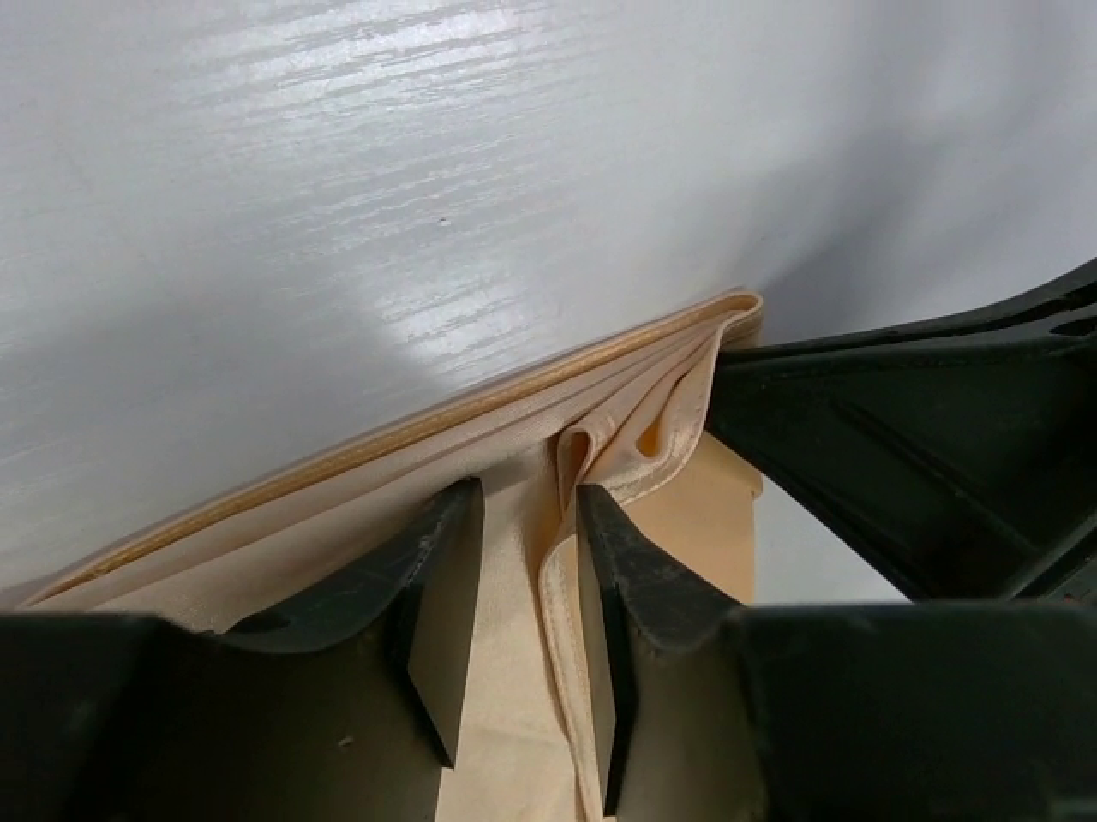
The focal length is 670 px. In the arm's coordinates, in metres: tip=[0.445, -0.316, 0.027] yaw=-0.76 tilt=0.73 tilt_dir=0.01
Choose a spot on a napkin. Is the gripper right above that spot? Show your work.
Napkin: pixel (309, 523)
Going straight down, the gripper lands at: (506, 477)
Offset right in the image ≈ -0.045 m
Offset up in the image ≈ 0.002 m
Image right, in the arm's axes = (cos(yaw), sin(yaw)) = (cos(-0.76), sin(-0.76)) = (0.725, -0.689)
Image up, in the arm's axes = (-sin(yaw), cos(yaw)) = (0.689, 0.725)
Move = offset right · image right + offset up · image up = -0.045 · (0.725, -0.689) + 0.002 · (0.689, 0.725) = (-0.031, 0.032) m
Target = tip + move = (0.445, -0.316) + (-0.031, 0.032) = (0.414, -0.284) m
Distance to move = √((-0.031)² + 0.032²) = 0.045 m
Lined up (within 0.02 m)? 0.045 ≥ 0.02, so no
